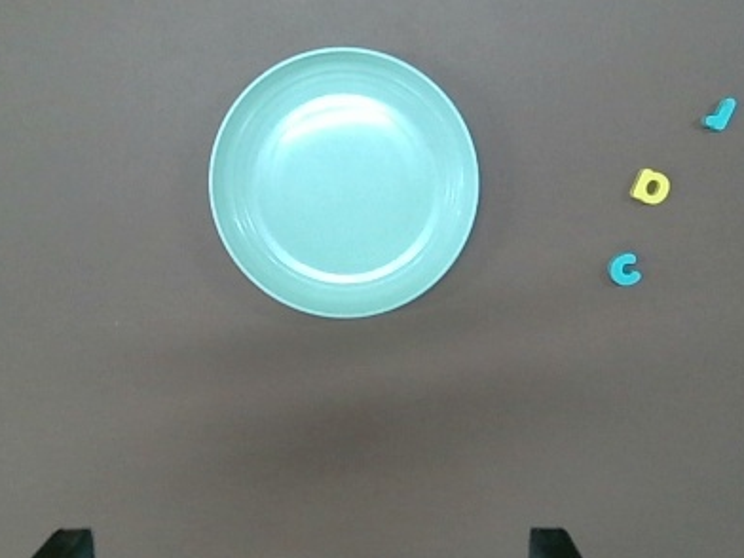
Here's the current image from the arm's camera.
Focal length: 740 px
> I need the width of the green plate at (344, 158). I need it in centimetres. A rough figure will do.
~20cm
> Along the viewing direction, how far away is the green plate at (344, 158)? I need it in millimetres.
~555mm
